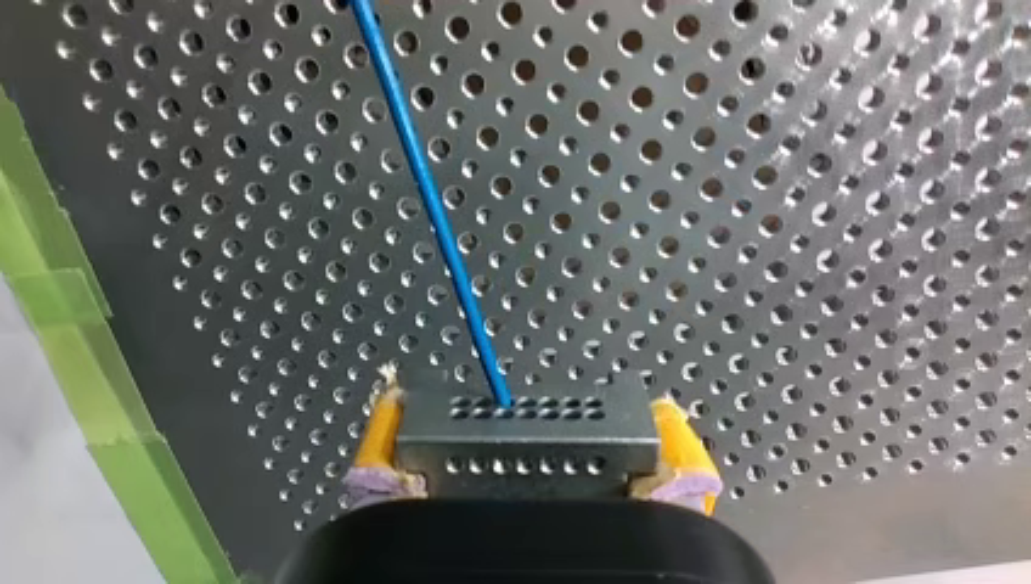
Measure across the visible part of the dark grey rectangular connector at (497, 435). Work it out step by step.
Physical size ≈ 4.1 cm
Edge pixels: (399, 435), (655, 435)
Size in pixels = 655 − 399 = 256 px
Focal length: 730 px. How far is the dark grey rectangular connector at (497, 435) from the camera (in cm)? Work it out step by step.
Distance = focal length × physical size ÷ size in pixels = 730 × 4.1 ÷ 256 = 11.7 cm
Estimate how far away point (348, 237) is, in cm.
30.9
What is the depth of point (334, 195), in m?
0.305
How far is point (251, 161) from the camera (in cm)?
29.7
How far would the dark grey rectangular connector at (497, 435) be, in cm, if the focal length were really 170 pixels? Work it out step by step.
Distance = focal length × physical size ÷ size in pixels = 170 × 4.1 ÷ 256 = 2.7 cm
